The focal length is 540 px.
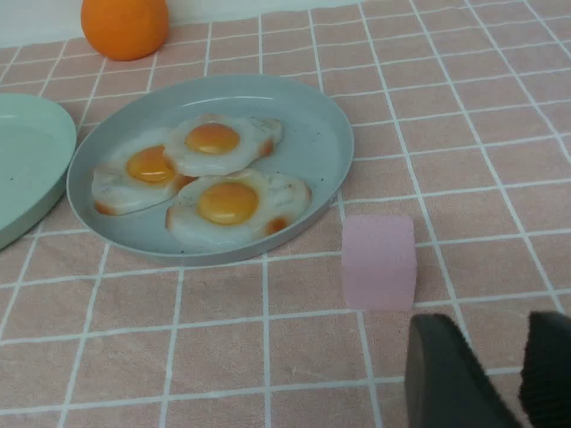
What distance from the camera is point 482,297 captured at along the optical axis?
0.912 feet

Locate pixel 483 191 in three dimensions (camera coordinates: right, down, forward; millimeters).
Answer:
(120, -14, 332)

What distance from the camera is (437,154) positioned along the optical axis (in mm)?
360

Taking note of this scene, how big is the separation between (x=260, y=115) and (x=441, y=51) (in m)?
0.16

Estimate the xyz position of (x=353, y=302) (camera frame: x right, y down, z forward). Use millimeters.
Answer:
(35, 46, 277)

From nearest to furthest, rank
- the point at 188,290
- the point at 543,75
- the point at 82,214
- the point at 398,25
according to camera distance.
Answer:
the point at 188,290, the point at 82,214, the point at 543,75, the point at 398,25

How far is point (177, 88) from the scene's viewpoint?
1.382 feet

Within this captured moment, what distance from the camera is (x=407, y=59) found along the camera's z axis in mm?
448

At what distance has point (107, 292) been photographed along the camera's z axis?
0.997 ft

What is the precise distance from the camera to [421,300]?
0.919 feet

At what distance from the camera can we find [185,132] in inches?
15.09

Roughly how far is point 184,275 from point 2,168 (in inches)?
7.42

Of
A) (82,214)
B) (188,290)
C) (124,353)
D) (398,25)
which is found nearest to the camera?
(124,353)

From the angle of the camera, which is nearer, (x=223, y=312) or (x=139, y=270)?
(x=223, y=312)

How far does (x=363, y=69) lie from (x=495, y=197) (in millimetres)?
172

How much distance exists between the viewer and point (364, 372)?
25.4 centimetres

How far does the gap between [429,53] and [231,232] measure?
0.809 feet

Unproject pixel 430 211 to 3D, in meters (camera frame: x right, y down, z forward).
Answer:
(0.086, -0.002, 0.324)

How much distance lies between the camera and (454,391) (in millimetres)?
85

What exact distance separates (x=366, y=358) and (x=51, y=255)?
0.658 feet

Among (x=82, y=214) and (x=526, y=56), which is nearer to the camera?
(x=82, y=214)

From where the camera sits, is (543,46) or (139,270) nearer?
(139,270)

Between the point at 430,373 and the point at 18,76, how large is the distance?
51.9 cm
